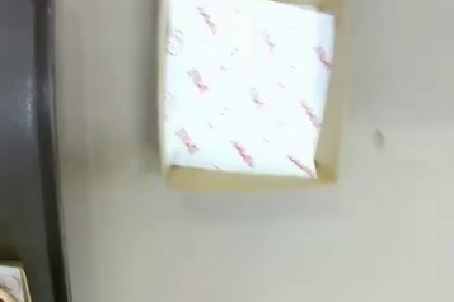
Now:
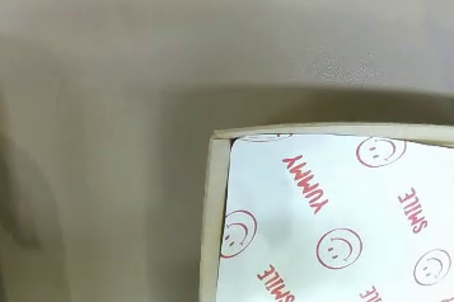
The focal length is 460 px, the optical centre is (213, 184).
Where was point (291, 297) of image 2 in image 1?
[207, 87]
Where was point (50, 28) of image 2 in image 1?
out of view
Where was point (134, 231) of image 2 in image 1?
[124, 48]
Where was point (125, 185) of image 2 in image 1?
[121, 23]
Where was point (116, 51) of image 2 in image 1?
out of view
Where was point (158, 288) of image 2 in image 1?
[135, 82]
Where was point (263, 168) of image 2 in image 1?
[188, 11]
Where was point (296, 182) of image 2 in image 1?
[204, 19]
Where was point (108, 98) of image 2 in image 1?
out of view
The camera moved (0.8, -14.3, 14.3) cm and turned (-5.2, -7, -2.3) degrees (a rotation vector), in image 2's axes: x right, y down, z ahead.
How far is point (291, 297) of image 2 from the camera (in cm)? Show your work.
In image 1: (207, 87)
Lens distortion: small
Corrected for the turn = (207, 87) rotated by (5.2, 7, 2.3) degrees = (269, 43)
Parallax in y = 43 − 297 = -254 px
Pixels from centre = 43 − 184 = -141 px
Depth = (focal length × move down − pixels from centre × move ahead) / parallax = (460 × (-14.3) − (-141) × 14.3) / (-254) = (-6578 − (-2016.3)) / (-254) = -4561.7 / (-254) = 18.0 cm
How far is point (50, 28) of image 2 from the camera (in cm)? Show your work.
In image 1: out of view, so can't triangulate
Depth by eye ≈ 13.6 cm
